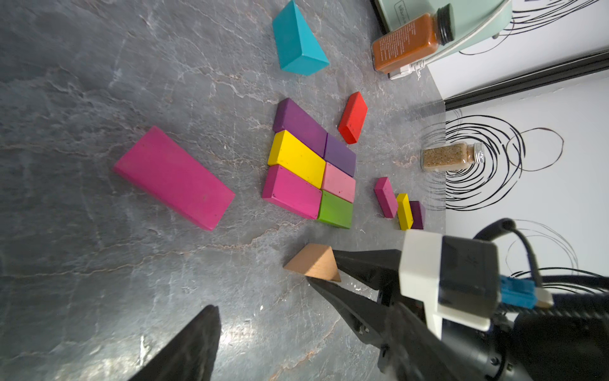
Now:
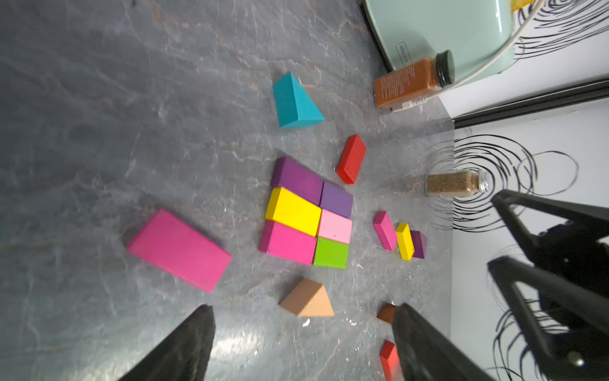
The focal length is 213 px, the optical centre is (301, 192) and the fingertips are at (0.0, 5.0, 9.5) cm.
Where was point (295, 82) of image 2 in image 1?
[298, 12]
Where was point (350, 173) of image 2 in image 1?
[353, 130]
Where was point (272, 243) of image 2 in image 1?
[277, 188]
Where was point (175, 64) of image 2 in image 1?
out of view
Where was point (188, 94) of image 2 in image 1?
[180, 8]
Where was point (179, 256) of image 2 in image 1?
[175, 184]
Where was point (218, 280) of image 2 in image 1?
[220, 219]
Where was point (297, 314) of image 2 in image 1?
[303, 273]
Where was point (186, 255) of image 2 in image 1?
[183, 184]
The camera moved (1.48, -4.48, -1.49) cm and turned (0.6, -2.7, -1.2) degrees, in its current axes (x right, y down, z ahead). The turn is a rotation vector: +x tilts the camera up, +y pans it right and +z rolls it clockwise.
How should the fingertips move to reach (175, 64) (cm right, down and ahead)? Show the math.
Same point in image 1: out of view, so can't triangulate
Depth ≈ 15.7 cm
Right of the camera ≈ -9.3 cm
Down from the camera ≈ -8.9 cm
Offset = (right, down, depth) - fingertips = (-9.3, -8.9, 15.7) - (0.0, 5.0, 9.5) = (-9.3, -13.9, 6.2) cm
Between the fingers? no
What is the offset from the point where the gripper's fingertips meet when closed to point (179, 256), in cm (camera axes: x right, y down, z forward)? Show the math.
Same point in image 1: (175, 184)
Lens distortion: small
Corrected for the turn = (175, 184) rotated by (-0.6, 2.7, 1.2) degrees = (188, 184)
Parallax in y = 184 - 256 = -72 px
Pixels from centre = 184 - 192 = -8 px
Depth = (focal length * move down - pixels from centre * move ahead) / parallax = (213 * (-4.48) - (-8) * (-1.49)) / (-72) = (-954.24 - 11.92) / (-72) = -966.16 / (-72) = 13.4 cm
Right of the camera ≈ -7.7 cm
Down from the camera ≈ 3.7 cm
Offset = (right, down, depth) - fingertips = (-7.7, 3.7, 13.4) - (0.0, 5.0, 9.5) = (-7.7, -1.3, 3.9) cm
Between the fingers? no
